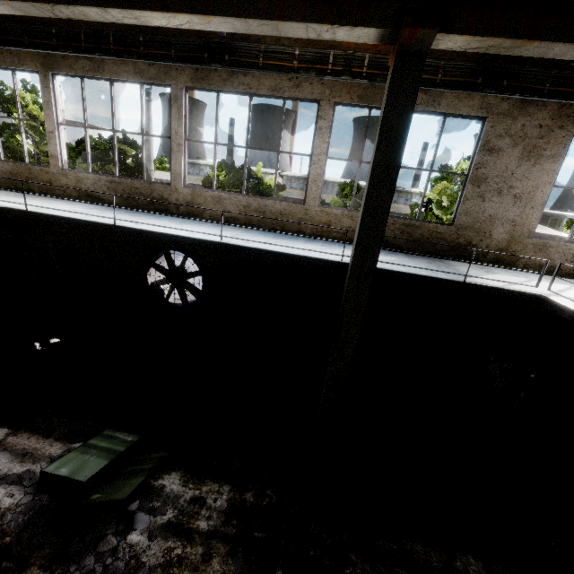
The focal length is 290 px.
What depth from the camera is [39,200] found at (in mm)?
8578

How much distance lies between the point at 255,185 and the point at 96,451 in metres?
23.3

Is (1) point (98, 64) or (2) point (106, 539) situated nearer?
(2) point (106, 539)

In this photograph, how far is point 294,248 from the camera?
6691 millimetres

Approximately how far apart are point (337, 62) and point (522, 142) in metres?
4.91

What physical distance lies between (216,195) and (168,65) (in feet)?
11.5

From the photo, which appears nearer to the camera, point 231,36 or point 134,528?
point 134,528

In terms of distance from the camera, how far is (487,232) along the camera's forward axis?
7715mm

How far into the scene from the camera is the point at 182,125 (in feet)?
26.6

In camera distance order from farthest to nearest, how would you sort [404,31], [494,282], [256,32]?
[494,282]
[256,32]
[404,31]

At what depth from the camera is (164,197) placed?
28.9ft

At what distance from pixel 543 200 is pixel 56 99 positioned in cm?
1383

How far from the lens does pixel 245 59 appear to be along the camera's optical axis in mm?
7301

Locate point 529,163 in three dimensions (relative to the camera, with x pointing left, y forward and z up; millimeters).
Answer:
(-6006, 7105, 3053)

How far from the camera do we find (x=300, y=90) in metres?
7.39

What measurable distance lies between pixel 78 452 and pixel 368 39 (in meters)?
8.37

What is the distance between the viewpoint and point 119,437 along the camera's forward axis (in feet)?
18.0

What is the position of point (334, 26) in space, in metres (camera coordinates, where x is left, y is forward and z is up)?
(-0.73, 4.44, 4.03)

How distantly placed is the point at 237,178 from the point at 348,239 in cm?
1689

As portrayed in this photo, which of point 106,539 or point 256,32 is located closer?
point 106,539

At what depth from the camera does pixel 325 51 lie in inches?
275

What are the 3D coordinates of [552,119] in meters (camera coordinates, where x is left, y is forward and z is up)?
(-6.28, 6.78, 3.95)

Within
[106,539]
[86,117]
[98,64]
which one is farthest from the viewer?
[86,117]
